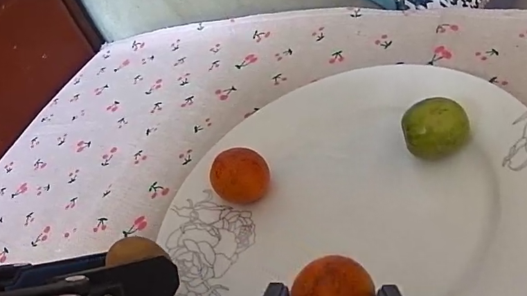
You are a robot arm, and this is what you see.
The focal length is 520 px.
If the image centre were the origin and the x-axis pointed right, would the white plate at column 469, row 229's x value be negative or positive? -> Positive.
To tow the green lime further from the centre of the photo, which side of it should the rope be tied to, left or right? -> Right.
